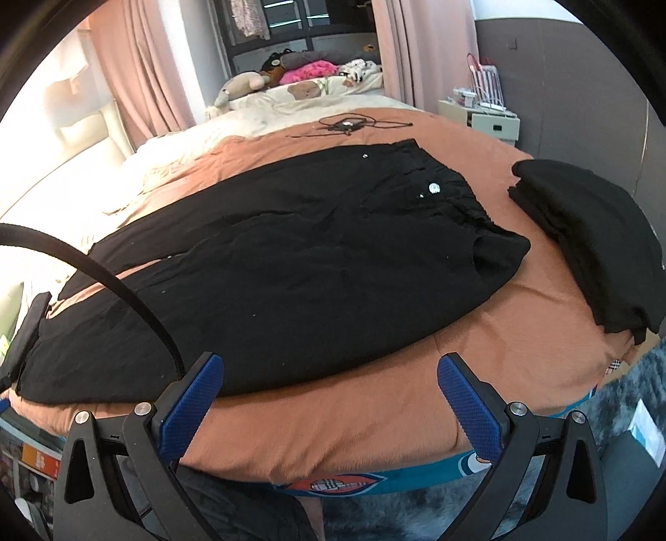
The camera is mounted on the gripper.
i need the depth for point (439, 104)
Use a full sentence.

Relative to the camera, point (439, 104) sits at a depth of 1.28 m.

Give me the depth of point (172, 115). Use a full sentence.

Seen from the camera, point (172, 115) lies at a depth of 1.25 m.

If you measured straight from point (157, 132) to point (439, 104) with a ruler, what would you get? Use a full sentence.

Taking depth into account, point (157, 132) and point (439, 104) are 1.90 m apart.

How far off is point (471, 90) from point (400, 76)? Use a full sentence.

Taking depth into account, point (400, 76) and point (471, 90) are 0.51 m apart.

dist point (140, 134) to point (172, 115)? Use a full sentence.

Taking depth into account, point (140, 134) and point (172, 115) are 0.28 m apart.

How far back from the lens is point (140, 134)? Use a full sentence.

The camera is separated from point (140, 134) by 1.25 m.

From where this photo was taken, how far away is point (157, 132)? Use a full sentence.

The z-distance from the camera to point (157, 132) is 1.30 m.

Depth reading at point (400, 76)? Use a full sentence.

As far as I can tell, point (400, 76) is 1.17 m from the camera.

